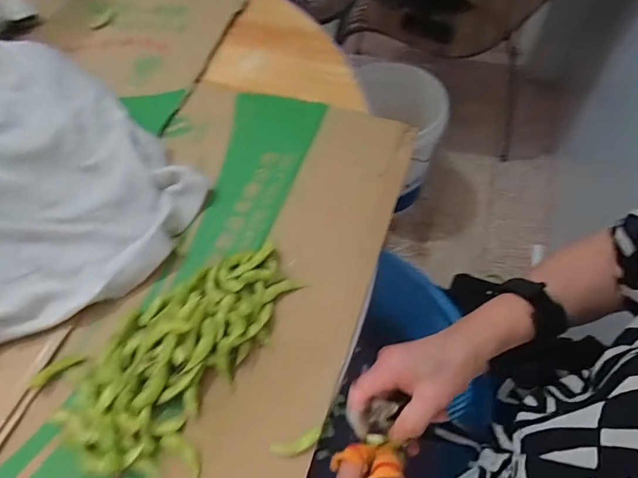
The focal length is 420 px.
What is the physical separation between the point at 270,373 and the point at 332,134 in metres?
0.280

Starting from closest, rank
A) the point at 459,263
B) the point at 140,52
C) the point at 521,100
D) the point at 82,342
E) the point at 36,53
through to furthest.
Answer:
the point at 82,342, the point at 36,53, the point at 140,52, the point at 459,263, the point at 521,100

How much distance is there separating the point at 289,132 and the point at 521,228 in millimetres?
1043

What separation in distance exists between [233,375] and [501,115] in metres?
1.401

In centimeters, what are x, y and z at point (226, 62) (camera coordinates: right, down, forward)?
(-13.7, -26.1, 61.6)

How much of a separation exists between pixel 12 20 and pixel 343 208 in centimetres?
64.8

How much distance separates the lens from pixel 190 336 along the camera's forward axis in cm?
35.7

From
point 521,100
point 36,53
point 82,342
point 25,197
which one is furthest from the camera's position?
point 521,100

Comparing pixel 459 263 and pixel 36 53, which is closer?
pixel 36 53

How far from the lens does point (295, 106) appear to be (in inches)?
20.81

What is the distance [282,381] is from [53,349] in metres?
0.214

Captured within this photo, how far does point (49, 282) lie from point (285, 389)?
25.4cm

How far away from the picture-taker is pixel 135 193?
451 mm

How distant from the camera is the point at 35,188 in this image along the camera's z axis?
452mm

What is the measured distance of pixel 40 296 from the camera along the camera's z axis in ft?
1.305

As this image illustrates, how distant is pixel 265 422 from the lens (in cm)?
33.5

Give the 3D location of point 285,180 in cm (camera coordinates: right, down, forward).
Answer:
(-3.8, -6.7, 47.3)

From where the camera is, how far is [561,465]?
0.901 feet

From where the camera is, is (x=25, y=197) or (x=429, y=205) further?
(x=429, y=205)

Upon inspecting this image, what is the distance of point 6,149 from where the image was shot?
0.459 metres

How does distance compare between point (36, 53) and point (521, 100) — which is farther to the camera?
point (521, 100)

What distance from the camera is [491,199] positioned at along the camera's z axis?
4.532ft

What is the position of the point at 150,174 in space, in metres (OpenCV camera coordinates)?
(-0.184, -0.070, 0.457)
